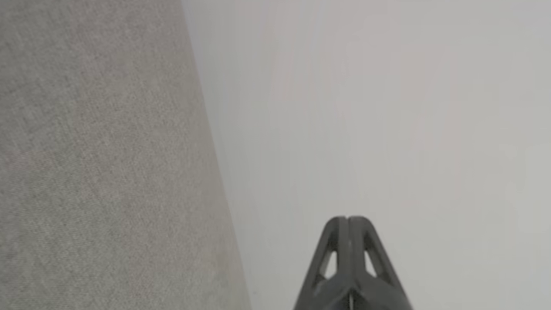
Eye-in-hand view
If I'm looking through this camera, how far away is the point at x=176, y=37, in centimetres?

around 35.1 cm

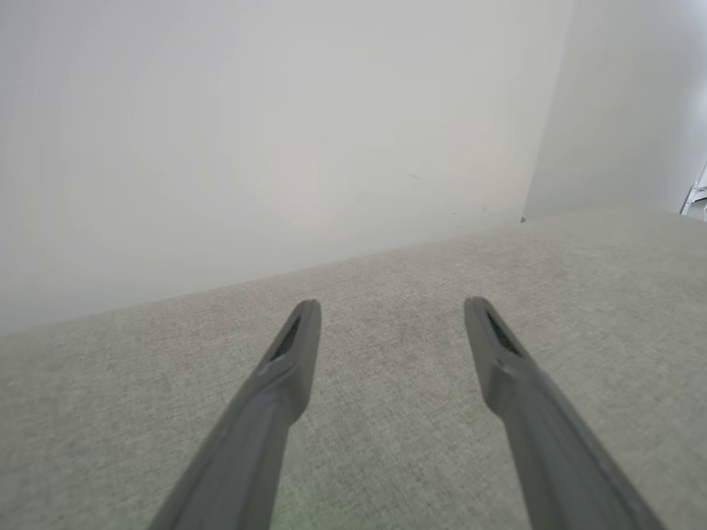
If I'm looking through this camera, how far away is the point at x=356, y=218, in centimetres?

around 47.0 cm

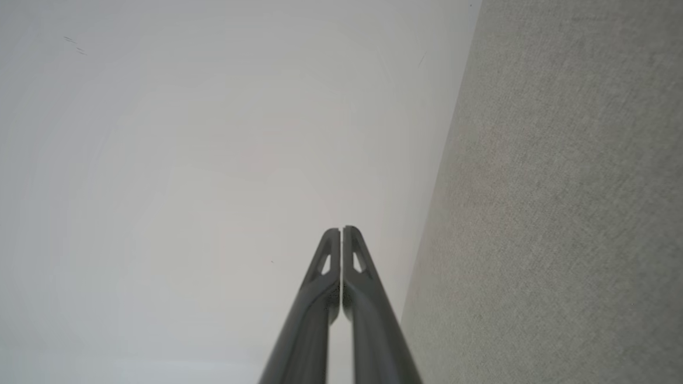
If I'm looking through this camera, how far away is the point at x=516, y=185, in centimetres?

around 22.2 cm

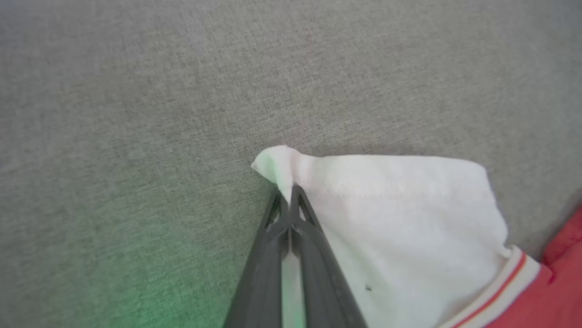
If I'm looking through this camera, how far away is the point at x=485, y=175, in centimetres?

around 12.6 cm

